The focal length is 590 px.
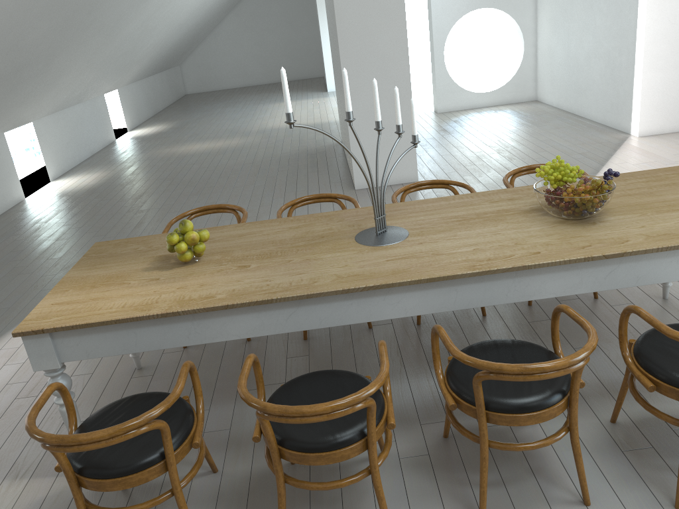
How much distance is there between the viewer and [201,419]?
7.46 ft

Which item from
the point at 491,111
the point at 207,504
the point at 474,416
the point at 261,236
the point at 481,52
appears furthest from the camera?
the point at 481,52

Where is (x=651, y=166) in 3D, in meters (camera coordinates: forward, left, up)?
(6.00, -3.18, 0.72)

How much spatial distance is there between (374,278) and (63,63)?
21.6 ft

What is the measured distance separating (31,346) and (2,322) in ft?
7.57

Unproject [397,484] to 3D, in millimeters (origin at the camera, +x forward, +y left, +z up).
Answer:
(2425, -239, -1023)

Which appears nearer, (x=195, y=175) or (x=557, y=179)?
(x=557, y=179)

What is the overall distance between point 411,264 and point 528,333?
123 cm

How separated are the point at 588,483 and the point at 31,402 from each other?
9.51 ft

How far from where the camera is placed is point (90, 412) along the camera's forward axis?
316cm

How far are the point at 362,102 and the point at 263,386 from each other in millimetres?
4364

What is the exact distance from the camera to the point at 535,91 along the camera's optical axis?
33.5 feet

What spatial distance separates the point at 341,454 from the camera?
2.01 m

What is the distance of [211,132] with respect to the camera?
1124 centimetres

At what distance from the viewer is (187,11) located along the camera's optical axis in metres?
11.7

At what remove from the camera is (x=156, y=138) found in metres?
11.3

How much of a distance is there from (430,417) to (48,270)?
13.0ft

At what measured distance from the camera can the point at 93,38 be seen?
297 inches

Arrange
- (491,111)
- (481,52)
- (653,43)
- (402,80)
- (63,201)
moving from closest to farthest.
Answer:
1. (402,80)
2. (653,43)
3. (63,201)
4. (491,111)
5. (481,52)

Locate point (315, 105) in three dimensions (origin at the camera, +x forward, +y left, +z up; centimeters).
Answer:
(1288, 53, 287)

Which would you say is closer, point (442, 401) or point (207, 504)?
point (207, 504)

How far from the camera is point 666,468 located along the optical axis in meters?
2.33

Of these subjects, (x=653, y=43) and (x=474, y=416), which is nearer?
(x=474, y=416)
